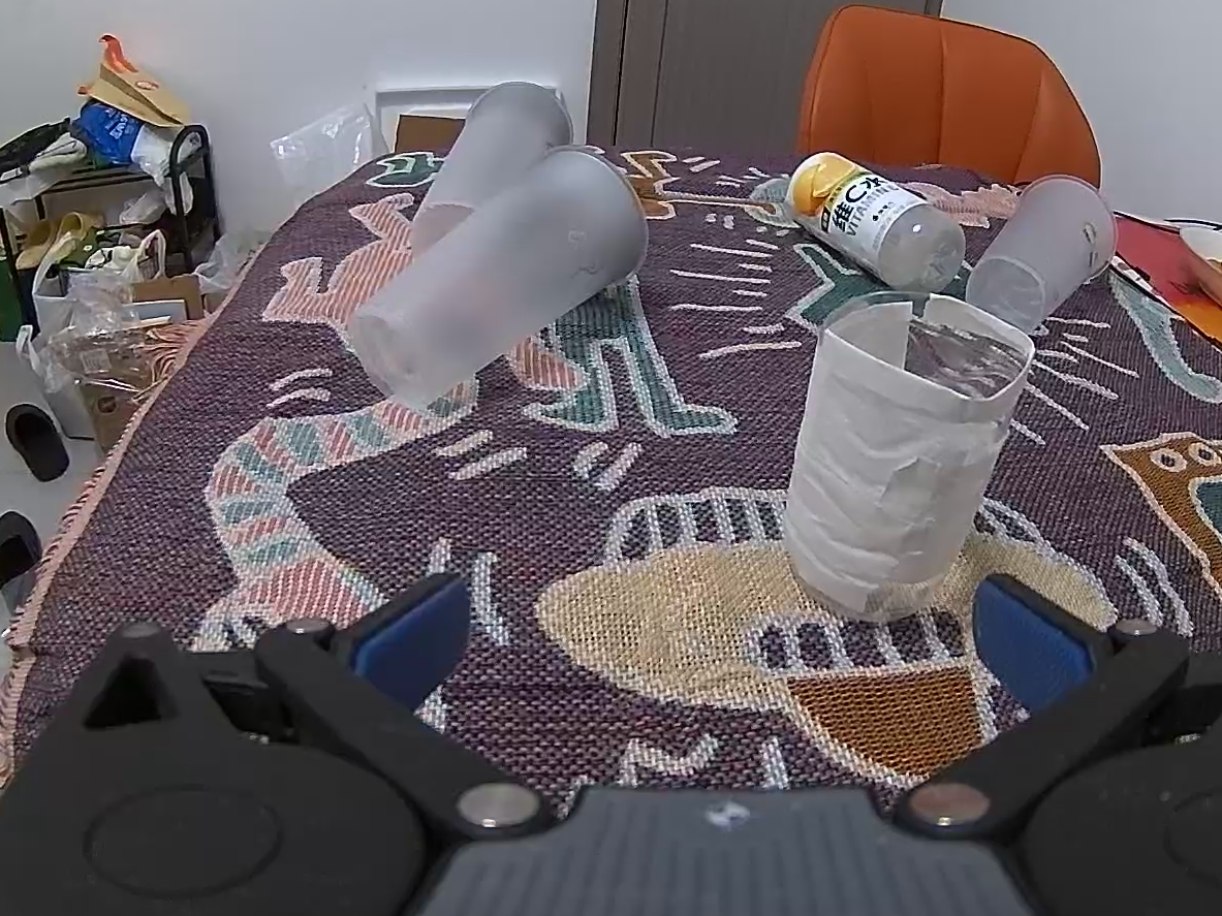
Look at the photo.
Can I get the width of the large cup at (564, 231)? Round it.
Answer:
6 cm
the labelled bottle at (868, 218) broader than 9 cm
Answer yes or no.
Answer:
no
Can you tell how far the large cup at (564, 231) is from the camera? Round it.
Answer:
37 cm
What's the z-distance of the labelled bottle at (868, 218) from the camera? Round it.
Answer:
48 cm
